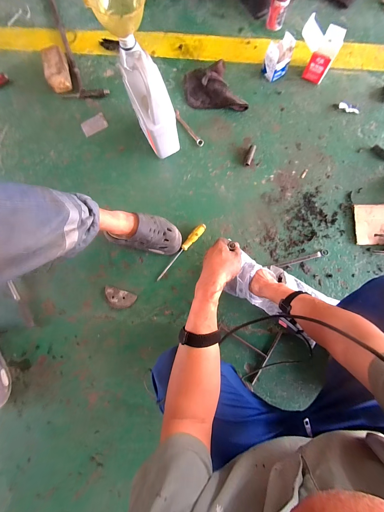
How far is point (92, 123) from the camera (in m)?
0.833
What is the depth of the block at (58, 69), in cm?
83.6
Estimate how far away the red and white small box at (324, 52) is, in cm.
74.7
